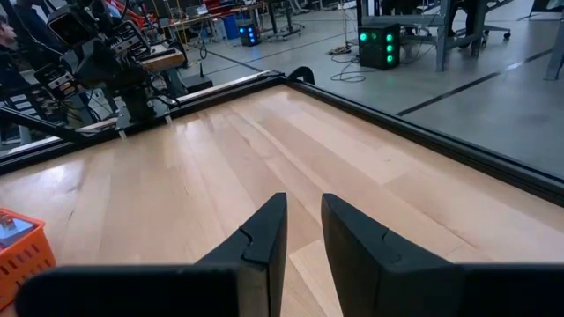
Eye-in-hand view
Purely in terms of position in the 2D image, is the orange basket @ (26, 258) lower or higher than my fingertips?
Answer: lower
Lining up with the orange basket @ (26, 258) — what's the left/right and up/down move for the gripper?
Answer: 27.3 centimetres left / 14.6 centimetres down
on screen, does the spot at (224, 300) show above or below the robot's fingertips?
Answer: below
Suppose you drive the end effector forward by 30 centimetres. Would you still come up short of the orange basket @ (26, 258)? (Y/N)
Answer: N
